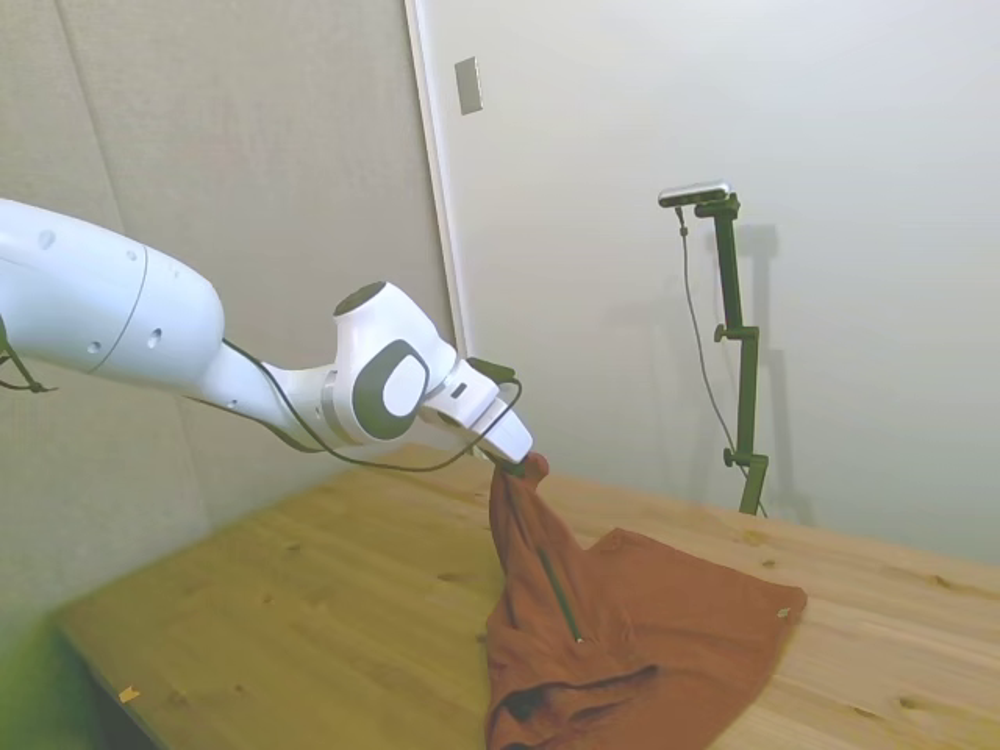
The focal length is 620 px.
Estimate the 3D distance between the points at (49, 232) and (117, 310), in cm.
6.4
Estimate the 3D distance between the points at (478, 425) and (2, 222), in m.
0.459
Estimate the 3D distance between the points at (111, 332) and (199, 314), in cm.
6.3
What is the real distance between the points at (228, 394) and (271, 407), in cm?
5.4
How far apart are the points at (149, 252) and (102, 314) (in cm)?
7.5
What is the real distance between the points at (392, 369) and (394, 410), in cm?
4.2
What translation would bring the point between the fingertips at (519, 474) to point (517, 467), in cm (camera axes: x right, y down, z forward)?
-0.3, -1.1, -1.8
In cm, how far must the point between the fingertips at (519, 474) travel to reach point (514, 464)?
3.0
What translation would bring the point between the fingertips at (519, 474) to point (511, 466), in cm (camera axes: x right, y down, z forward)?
-1.2, -1.5, -2.8
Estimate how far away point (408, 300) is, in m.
0.702
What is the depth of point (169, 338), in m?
0.475
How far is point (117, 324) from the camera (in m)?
0.448
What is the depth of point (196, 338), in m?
0.491
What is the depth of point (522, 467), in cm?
86.7
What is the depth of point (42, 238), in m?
0.418
